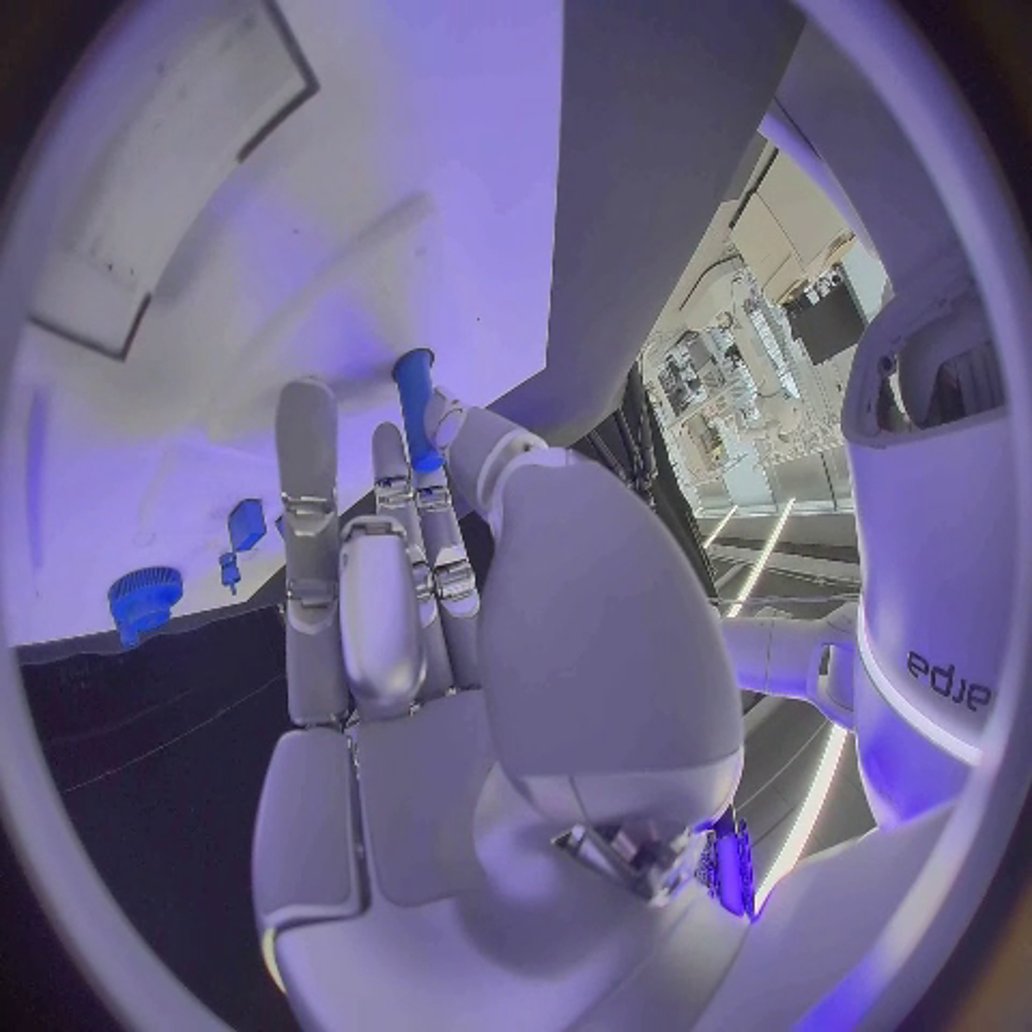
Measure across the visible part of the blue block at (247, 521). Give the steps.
True size ~ 2.2 cm
Edge pixels: (247, 499), (247, 549)
Apparent size = 549 - 499 = 50 px
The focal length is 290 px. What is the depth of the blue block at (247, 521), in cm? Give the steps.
Depth = focal length * true size / apparent size = 290 * 2.2 / 50 = 12.8 cm
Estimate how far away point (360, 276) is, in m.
0.075
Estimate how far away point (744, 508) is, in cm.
362.5
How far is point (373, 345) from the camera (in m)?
0.103
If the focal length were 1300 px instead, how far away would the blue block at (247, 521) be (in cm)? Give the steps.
Depth = focal length * true size / apparent size = 1300 * 2.2 / 50 = 57.2 cm
